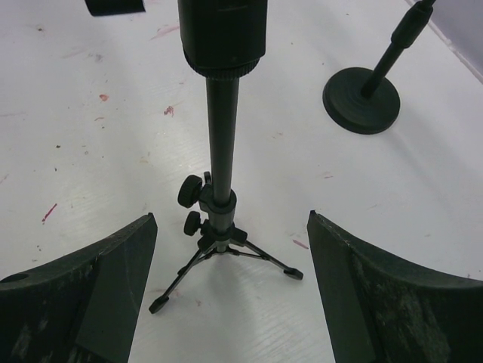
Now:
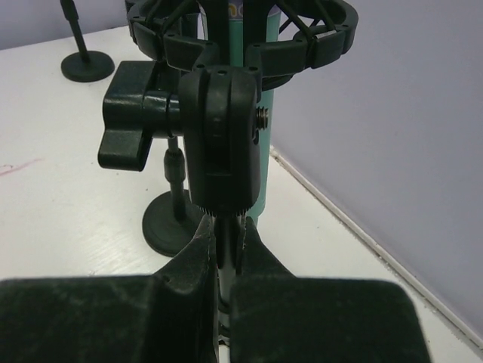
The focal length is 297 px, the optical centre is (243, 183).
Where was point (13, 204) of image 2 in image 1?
hidden
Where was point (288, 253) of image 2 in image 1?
[468, 151]
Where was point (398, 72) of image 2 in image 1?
out of view
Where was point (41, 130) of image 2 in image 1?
out of view
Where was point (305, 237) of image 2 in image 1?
out of view
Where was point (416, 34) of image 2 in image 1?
out of view
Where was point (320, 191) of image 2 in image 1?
out of view
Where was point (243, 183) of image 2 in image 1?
moved
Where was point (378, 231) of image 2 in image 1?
out of view
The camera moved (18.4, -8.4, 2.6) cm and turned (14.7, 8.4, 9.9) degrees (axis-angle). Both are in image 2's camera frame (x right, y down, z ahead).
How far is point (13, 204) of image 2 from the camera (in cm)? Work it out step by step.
Match in image 1: hidden, so can't triangulate
Estimated depth ≈ 43.2 cm
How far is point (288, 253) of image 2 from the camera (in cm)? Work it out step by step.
Match in image 1: (468, 151)
Lens distortion: small
With the camera's turn undone = (468, 151) rotated by (-14.7, -8.4, -9.9) degrees = (403, 196)
Parallax in x = 403 - 288 = 115 px
Pixels from centre = 403 - 243 = 160 px
Depth = (focal length · move right - pixels from centre · move ahead) / parallax = (297 · 18.4 - 160 · 2.6) / 115 = (5464.8 - 416) / 115 = 5048.8 / 115 = 43.9 cm
